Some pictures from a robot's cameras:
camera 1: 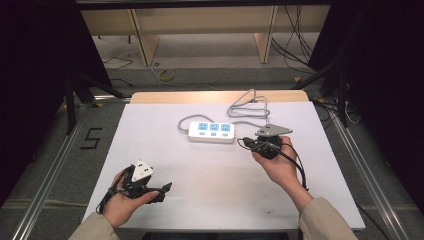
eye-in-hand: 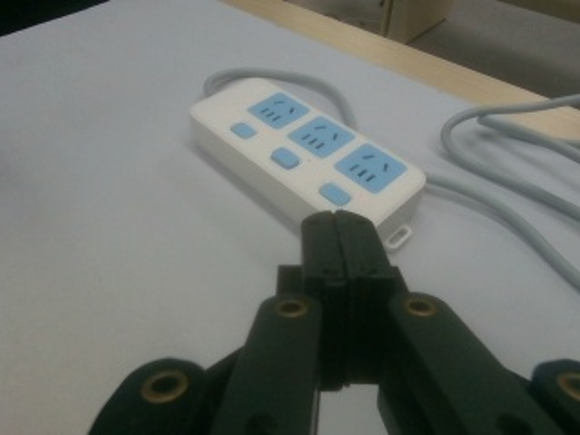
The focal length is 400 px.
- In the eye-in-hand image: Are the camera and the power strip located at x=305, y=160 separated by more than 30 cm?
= no
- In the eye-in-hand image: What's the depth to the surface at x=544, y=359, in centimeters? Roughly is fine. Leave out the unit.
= 19
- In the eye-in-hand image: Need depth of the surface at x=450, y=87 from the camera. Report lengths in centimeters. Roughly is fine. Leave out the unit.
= 38
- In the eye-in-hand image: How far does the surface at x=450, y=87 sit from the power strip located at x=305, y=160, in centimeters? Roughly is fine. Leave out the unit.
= 22
